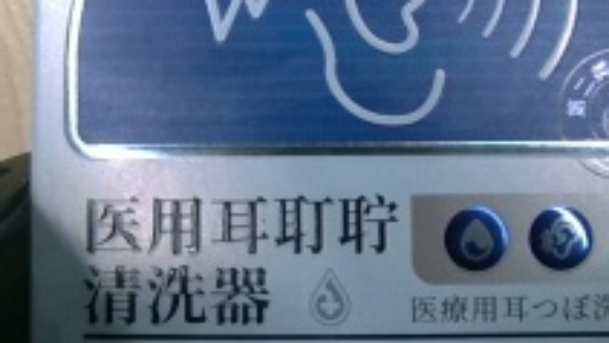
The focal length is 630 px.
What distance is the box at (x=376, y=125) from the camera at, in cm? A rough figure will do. approx. 7 cm
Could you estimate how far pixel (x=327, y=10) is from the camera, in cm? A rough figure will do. approx. 7 cm
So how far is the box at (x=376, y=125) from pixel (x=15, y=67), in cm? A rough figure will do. approx. 8 cm
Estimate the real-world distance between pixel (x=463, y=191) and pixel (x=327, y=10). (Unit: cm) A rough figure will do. approx. 3 cm
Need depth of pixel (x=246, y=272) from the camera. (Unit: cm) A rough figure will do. approx. 7 cm
